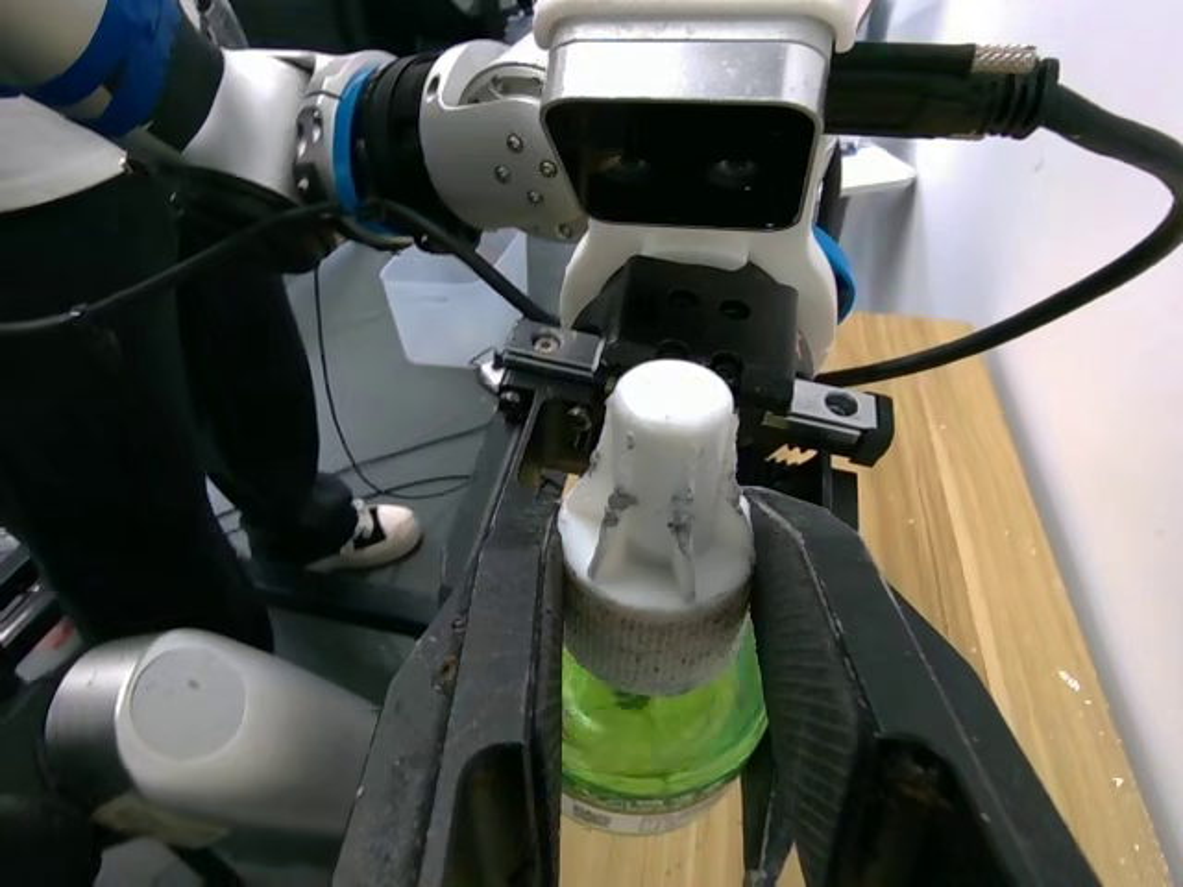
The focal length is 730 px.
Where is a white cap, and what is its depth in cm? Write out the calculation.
Pixel: (655, 525)
Endpoints: (561, 534), (749, 522)
Size in pixels = sqrt((749 - 561)**2 + (534 - 522)**2) = 188 px
Actual size ~ 2.3 cm
Distance from the camera = focal length * actual size / size in pixels = 730 * 2.3 / 188 = 8.9 cm
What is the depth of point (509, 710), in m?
0.062
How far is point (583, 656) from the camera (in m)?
0.095
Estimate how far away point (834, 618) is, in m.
0.068
